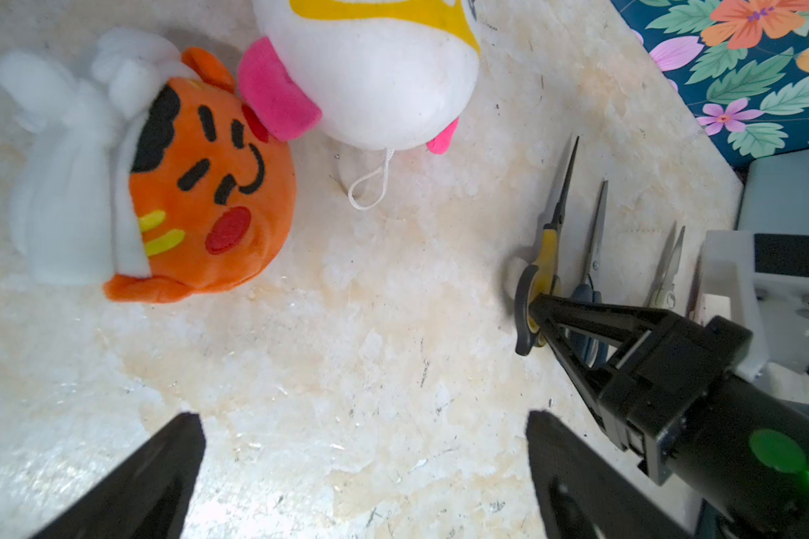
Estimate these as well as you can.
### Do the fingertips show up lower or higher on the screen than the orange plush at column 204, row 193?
lower

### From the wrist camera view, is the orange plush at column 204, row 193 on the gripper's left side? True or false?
true

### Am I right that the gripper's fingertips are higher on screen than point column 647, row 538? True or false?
true

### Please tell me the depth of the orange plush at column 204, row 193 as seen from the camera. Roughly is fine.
12 centimetres

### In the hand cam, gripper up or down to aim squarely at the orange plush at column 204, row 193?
up

